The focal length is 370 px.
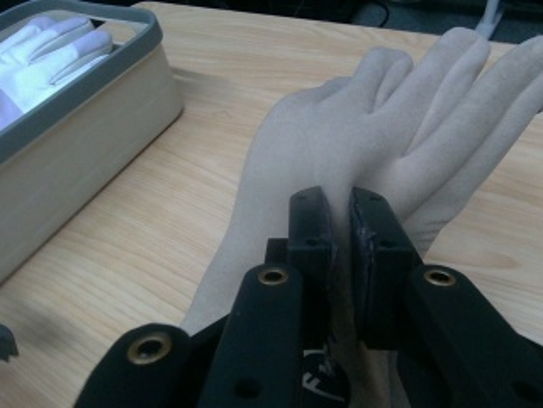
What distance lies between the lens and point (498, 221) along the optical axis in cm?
23.2

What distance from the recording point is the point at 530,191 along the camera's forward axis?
241 mm

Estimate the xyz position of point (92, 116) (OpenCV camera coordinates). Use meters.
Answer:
(-0.135, -0.066, 0.288)

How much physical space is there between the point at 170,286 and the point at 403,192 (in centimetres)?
18.3

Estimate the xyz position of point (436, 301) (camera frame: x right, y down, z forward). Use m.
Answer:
(0.029, 0.017, 0.062)

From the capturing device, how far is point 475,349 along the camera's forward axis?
51 millimetres

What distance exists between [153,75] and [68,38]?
3.61 inches

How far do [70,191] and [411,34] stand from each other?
36.8 centimetres

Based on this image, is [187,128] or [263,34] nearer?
[187,128]

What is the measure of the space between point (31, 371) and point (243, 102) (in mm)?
270

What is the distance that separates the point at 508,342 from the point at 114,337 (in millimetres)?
236

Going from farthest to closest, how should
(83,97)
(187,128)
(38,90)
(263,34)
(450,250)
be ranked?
(263,34) > (187,128) > (38,90) > (83,97) > (450,250)

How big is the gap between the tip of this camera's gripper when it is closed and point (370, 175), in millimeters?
23

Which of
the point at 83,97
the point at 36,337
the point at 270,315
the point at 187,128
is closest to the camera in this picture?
the point at 270,315

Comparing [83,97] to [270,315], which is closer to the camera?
[270,315]

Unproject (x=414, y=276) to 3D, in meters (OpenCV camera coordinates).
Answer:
(0.028, 0.014, 0.070)

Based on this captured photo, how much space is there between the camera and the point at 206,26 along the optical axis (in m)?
0.491

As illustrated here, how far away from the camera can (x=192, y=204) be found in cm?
29.4

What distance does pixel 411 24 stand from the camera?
1568mm

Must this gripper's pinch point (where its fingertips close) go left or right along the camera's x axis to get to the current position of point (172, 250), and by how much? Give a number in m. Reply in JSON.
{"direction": "left", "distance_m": 0.088}

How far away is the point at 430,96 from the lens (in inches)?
5.18

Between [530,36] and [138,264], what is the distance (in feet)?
5.563

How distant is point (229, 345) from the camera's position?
0.055 metres

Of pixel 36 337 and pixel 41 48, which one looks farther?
pixel 41 48

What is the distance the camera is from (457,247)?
22.7 cm

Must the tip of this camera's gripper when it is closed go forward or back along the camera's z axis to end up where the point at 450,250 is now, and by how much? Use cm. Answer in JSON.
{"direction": "forward", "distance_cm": 11.5}

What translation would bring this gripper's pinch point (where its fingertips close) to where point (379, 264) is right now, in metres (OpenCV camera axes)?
(0.005, 0.006, -0.038)
